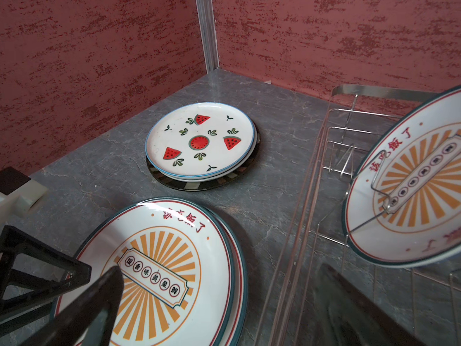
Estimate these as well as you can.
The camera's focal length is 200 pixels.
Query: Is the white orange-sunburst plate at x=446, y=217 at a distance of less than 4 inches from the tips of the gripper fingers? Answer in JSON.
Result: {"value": false}
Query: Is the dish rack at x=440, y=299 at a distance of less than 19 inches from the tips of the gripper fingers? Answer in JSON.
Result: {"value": true}
